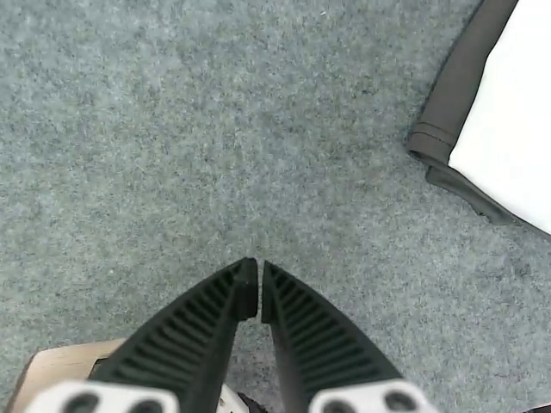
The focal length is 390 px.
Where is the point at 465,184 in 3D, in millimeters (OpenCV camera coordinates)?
(115, -14, 248)

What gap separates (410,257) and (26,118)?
0.25 meters

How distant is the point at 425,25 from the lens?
0.844ft

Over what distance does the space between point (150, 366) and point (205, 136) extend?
0.580 ft

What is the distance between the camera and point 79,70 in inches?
8.90

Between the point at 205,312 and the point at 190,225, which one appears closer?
the point at 205,312

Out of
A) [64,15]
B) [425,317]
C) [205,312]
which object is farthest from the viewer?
[425,317]

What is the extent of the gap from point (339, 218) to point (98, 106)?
0.535ft

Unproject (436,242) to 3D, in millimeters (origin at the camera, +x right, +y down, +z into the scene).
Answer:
(106, 25, 270)

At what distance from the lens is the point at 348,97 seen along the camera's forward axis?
0.25m

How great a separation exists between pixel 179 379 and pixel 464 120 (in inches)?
8.87

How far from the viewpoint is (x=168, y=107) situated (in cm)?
23.5

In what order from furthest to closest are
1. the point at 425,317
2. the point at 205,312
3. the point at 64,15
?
the point at 425,317 → the point at 64,15 → the point at 205,312

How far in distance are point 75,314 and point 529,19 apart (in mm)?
331

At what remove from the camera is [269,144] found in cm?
24.6

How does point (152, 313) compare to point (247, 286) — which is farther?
point (152, 313)

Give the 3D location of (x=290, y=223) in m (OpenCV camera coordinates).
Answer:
(0.004, 0.011, 0.251)

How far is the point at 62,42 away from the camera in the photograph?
224 mm

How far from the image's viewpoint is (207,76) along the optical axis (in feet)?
0.78

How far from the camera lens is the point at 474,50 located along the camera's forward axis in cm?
24.6

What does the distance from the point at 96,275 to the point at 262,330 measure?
0.11 metres

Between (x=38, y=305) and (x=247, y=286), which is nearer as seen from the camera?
(x=247, y=286)

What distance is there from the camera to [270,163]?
0.25 m
